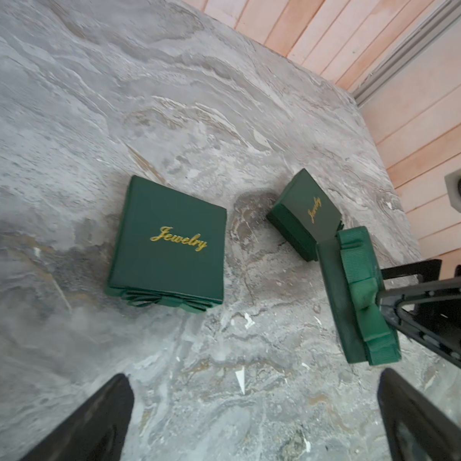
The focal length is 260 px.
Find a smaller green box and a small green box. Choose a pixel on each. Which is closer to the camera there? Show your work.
Smaller green box: at (305, 216), depth ≈ 30.9 cm
Small green box: at (167, 267), depth ≈ 18.9 cm
Comparison: 18.9 < 30.9
Closer to the camera: small green box
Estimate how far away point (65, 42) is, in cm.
24.4
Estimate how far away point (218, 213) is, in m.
0.23
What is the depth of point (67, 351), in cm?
16.7
